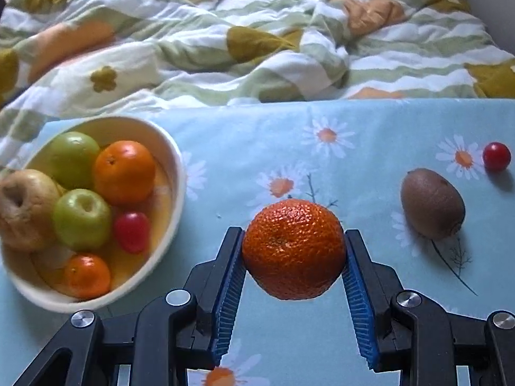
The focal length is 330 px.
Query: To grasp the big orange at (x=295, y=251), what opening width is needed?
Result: 3 centimeters.
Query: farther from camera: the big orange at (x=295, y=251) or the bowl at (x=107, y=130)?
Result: The bowl.
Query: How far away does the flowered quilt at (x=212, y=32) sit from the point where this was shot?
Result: 70 centimeters.
